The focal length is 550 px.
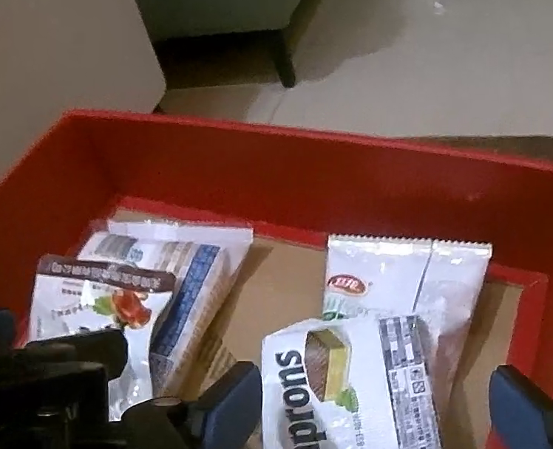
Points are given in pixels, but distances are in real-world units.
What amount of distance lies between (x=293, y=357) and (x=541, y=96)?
2.351ft

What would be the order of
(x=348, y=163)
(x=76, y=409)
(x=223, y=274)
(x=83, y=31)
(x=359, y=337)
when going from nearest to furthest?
(x=76, y=409) < (x=359, y=337) < (x=348, y=163) < (x=223, y=274) < (x=83, y=31)

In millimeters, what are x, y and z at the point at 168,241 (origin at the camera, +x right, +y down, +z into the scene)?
(-55, 8, 277)

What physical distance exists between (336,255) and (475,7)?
91.3cm

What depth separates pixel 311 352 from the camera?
0.187 metres

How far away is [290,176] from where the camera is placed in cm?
26.1

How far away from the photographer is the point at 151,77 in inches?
28.25

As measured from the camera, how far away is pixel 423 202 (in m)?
0.235

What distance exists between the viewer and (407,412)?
0.164 m

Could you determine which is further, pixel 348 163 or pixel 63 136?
pixel 63 136

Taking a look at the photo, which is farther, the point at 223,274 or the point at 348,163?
the point at 223,274

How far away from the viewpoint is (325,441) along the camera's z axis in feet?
0.549

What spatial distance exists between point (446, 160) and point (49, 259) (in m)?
0.185

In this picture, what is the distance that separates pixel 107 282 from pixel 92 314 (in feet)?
0.058

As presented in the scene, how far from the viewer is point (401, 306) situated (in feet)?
0.694

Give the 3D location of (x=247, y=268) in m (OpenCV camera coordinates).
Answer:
(-0.015, 0.022, 0.282)

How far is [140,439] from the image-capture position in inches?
3.31

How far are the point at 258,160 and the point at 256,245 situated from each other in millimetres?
50

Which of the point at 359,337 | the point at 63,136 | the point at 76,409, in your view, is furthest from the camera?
the point at 63,136

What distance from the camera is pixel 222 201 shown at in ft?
0.974

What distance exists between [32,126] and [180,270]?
1.166 ft

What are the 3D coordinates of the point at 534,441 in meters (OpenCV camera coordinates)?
(0.047, 0.041, 0.090)

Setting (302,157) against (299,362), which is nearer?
(299,362)
